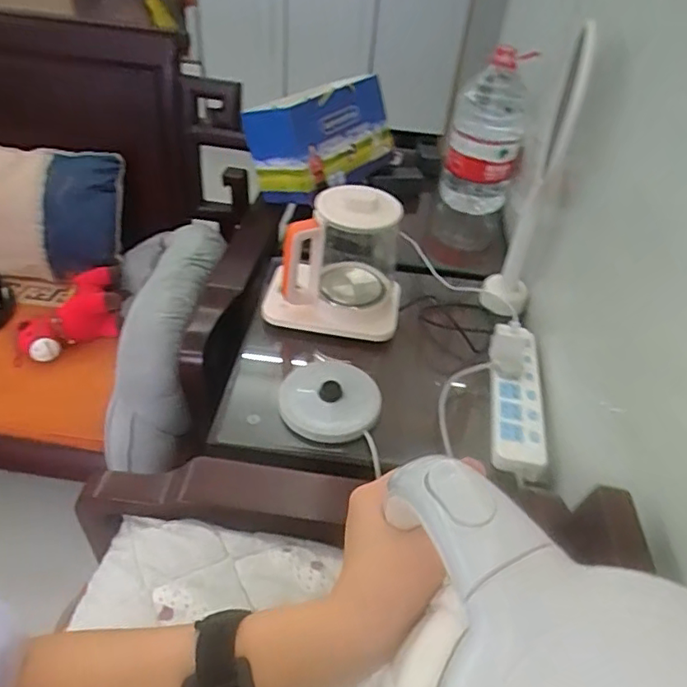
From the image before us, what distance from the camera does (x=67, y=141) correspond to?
1.334 metres

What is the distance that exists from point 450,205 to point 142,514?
98.7 centimetres

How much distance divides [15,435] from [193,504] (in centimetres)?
57.4

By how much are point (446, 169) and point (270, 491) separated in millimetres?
919

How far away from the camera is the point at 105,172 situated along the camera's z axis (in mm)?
1257

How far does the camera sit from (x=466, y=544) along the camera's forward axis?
0.203 metres

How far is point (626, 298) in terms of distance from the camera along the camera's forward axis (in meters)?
0.968

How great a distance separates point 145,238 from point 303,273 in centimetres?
52.6

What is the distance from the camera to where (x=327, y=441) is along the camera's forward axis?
82.7 centimetres

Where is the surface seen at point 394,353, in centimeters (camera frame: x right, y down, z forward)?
(9.3, 1.9, 104.0)

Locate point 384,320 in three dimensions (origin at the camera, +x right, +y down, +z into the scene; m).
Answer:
(0.070, -0.040, 0.975)

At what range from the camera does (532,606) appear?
189 mm

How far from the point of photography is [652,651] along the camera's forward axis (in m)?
0.181

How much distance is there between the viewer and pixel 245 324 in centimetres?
102.7

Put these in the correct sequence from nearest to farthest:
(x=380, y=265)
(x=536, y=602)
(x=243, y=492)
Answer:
(x=536, y=602) < (x=243, y=492) < (x=380, y=265)

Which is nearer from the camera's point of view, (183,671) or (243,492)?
(183,671)

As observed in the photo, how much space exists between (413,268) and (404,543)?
0.932 meters

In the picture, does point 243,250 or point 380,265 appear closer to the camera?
point 380,265

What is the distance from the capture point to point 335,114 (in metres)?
1.246

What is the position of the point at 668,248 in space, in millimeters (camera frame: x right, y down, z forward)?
(548, -160, 959)

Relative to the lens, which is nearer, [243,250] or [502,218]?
[243,250]

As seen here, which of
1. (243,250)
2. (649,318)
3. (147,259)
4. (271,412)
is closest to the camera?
(271,412)

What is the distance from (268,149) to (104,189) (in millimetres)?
384
